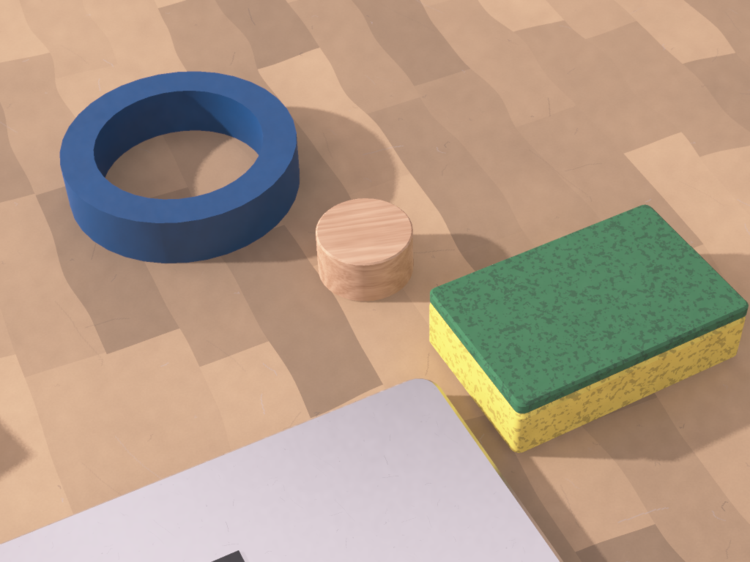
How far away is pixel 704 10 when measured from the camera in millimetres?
721

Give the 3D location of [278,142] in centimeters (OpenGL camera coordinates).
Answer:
(-4.3, 6.2, -61.6)

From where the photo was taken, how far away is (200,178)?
2.088ft

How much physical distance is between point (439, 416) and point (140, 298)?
0.146 meters

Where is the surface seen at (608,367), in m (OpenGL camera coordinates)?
(0.087, -0.032, -0.510)

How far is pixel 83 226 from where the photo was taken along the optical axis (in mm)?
609

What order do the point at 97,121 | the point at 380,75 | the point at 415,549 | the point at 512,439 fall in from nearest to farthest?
the point at 415,549
the point at 512,439
the point at 97,121
the point at 380,75

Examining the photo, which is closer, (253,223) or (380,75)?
(253,223)

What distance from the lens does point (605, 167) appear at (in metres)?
0.635

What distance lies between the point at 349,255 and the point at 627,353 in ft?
0.402

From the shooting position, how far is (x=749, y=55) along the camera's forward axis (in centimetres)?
69.3

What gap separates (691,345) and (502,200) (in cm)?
12.9

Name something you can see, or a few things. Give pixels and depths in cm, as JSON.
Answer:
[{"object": "cylinder", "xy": [365, 249], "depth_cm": 56.8}]

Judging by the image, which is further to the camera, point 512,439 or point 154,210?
point 154,210

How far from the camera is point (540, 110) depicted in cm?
66.6

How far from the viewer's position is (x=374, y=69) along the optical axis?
0.692m

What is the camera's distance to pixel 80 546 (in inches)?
18.97

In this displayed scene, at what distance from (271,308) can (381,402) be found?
0.078 metres
